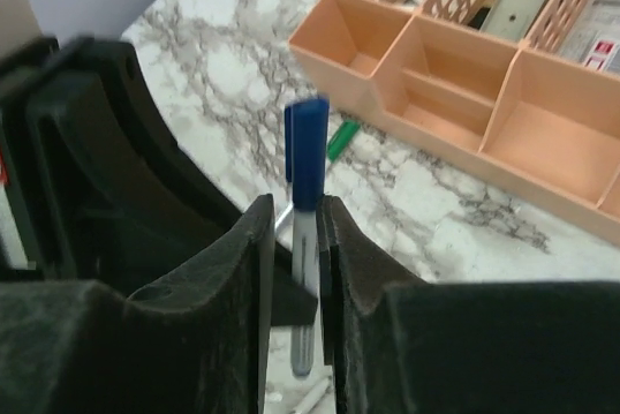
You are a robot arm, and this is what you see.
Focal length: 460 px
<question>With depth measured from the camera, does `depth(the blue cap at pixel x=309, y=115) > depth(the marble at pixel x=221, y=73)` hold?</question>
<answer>No</answer>
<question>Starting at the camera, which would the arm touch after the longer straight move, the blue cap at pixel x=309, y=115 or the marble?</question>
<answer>The marble</answer>
